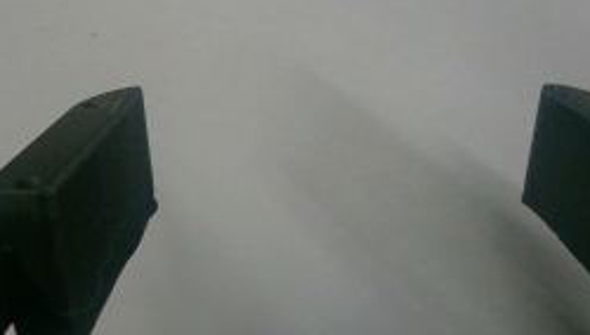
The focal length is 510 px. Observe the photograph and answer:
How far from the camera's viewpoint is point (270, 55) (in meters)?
0.157

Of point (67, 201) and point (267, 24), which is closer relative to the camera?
point (67, 201)

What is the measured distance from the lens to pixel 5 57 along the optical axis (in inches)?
7.76

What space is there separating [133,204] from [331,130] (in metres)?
0.065

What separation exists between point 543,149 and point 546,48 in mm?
51

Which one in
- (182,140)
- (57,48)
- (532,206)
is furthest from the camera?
(57,48)

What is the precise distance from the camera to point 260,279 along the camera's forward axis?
0.133 meters

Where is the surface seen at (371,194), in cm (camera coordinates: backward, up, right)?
(-13.2, -0.7, 2.0)

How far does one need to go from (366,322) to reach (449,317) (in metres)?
0.019

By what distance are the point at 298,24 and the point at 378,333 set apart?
9.3 cm

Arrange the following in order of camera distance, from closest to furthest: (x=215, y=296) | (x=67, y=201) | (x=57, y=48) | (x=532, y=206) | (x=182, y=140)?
(x=67, y=201), (x=532, y=206), (x=215, y=296), (x=182, y=140), (x=57, y=48)

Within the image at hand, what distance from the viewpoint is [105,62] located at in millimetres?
178

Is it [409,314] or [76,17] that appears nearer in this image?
[409,314]

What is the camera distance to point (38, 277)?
0.070m

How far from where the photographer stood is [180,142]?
156 mm

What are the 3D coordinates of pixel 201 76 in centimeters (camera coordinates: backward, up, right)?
(-16.2, 2.9, -3.0)

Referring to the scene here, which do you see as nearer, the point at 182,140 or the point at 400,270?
the point at 400,270

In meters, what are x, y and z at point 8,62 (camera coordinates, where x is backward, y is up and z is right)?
(-0.196, 0.041, -0.110)

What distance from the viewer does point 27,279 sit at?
0.070 m

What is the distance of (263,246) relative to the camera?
13.6 centimetres

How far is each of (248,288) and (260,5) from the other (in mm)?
90

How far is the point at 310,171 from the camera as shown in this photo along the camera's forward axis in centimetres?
14.0
